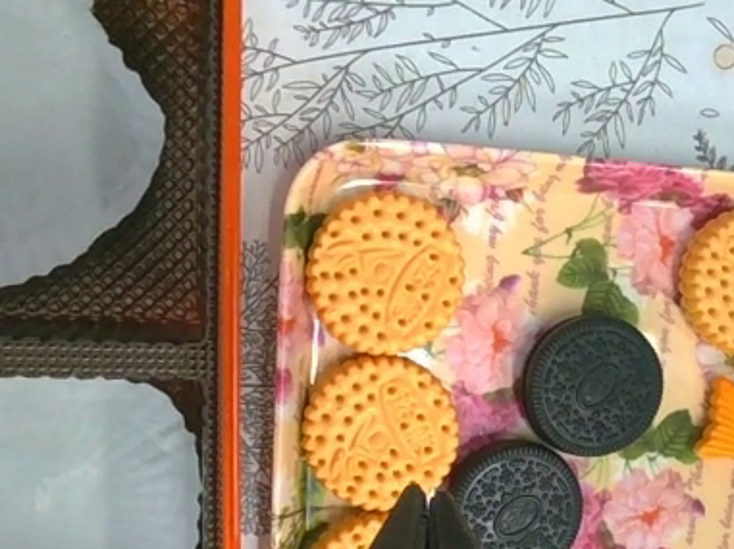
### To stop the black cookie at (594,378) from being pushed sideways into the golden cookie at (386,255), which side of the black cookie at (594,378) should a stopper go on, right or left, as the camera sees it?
left

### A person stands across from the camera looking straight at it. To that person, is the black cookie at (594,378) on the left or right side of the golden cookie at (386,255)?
left

